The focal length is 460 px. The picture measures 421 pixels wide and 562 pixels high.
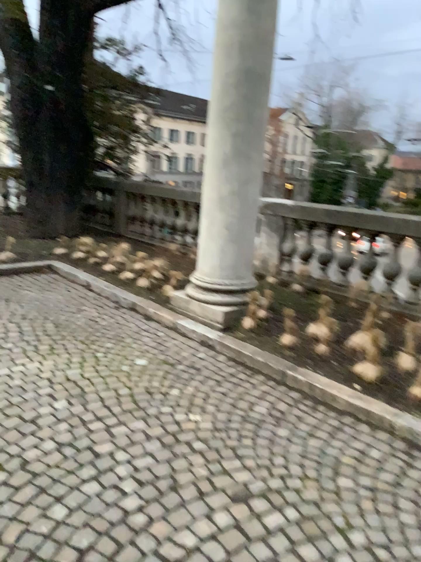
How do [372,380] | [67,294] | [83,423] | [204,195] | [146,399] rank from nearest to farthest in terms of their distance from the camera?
[83,423] < [146,399] < [372,380] < [204,195] < [67,294]

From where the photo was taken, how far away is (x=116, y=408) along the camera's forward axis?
2.79 metres

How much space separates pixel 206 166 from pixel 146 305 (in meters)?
1.38

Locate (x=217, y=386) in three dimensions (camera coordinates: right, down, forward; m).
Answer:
(0.05, 0.77, 3.21)

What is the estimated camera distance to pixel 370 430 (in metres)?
2.83

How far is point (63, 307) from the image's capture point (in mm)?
4383

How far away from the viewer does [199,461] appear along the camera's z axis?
2.38 meters

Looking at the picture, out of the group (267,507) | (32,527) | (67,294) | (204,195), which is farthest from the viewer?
(67,294)

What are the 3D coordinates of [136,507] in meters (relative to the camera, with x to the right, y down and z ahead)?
(-0.32, 1.01, 2.02)

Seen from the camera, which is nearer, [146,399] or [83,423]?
[83,423]

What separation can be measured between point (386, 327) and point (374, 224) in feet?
3.50

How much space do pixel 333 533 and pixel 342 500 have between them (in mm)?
257

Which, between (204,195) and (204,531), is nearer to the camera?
(204,531)

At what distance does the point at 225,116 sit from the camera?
12.7 feet

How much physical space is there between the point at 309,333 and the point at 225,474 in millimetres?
1642

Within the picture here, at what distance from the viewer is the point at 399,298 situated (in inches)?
178

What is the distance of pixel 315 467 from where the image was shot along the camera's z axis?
2.44 metres

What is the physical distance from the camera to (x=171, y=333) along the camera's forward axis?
162 inches

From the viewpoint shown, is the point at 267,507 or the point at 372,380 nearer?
the point at 267,507

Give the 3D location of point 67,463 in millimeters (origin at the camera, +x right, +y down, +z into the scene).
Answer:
(-698, 927, 2283)

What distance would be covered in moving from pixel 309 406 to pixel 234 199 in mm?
1818

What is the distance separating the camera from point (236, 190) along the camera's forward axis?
3957 millimetres

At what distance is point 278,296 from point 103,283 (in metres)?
1.82
